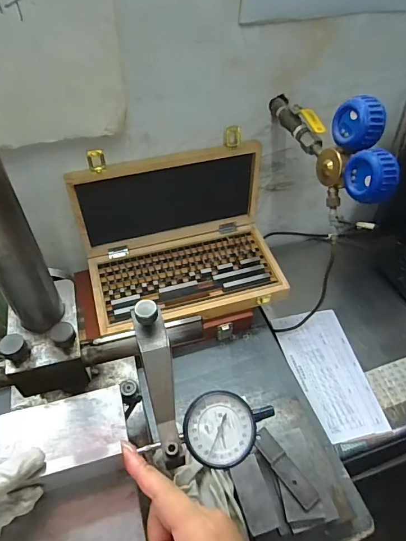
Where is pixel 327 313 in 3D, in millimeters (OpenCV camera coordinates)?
(264, 93, 838)

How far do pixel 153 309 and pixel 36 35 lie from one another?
1.230ft

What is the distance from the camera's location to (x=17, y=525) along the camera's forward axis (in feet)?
0.91

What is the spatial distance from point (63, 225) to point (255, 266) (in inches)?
14.57

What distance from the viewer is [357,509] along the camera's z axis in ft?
1.86

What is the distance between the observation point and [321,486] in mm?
536

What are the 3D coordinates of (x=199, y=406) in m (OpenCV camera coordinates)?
(-0.003, 0.104, 0.302)

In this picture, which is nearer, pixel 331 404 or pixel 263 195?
pixel 331 404

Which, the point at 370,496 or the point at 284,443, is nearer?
the point at 284,443

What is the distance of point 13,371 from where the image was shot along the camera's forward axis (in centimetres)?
32.5

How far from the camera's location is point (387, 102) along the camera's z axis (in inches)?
30.56

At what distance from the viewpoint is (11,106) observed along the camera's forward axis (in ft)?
1.64

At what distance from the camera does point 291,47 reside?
0.61 metres

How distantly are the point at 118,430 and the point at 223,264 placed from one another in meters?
0.46

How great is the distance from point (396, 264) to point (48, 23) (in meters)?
0.83

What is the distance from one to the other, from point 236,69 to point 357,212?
483 mm

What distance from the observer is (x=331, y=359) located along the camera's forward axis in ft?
2.53

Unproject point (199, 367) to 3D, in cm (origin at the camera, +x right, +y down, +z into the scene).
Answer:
(-0.6, 17.8, 71.8)

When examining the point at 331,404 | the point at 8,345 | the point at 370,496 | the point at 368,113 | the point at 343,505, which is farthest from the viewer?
the point at 370,496

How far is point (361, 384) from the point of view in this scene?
744 millimetres

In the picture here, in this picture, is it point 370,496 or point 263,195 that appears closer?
point 263,195

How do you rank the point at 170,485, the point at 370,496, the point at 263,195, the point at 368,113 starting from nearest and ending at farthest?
the point at 170,485, the point at 368,113, the point at 263,195, the point at 370,496

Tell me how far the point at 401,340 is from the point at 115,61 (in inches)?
29.93
